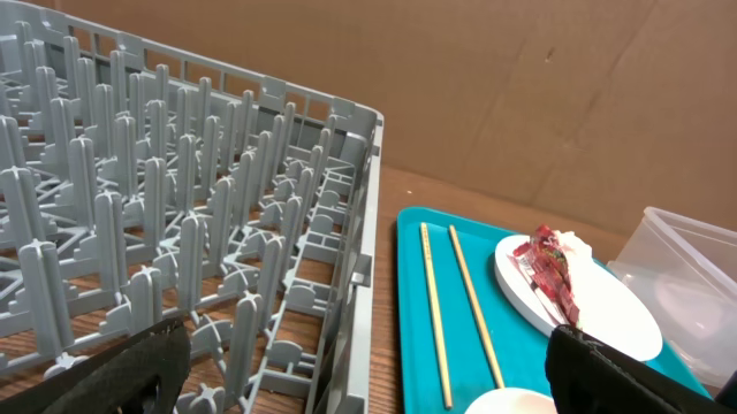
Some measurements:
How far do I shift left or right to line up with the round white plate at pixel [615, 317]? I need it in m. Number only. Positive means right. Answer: +0.276
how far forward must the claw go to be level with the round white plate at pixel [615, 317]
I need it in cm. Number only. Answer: 24.9
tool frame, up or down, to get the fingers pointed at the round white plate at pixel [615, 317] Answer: down
